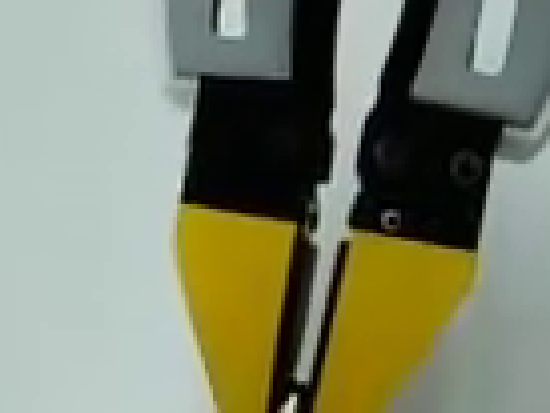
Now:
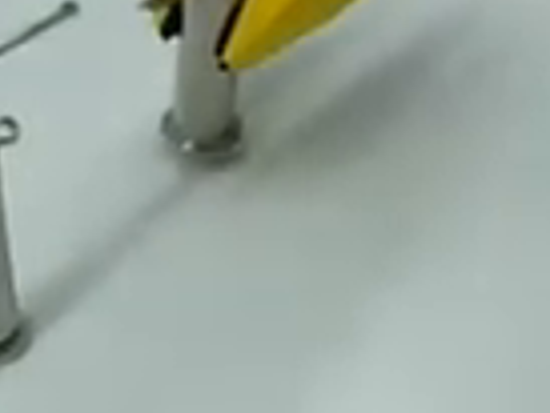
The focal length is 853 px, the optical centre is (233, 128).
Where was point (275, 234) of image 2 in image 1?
out of view
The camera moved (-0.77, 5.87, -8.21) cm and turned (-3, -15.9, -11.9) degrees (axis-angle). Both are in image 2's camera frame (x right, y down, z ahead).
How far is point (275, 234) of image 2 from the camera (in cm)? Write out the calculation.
In image 1: out of view, so can't triangulate
Depth by eye ≈ 25.3 cm
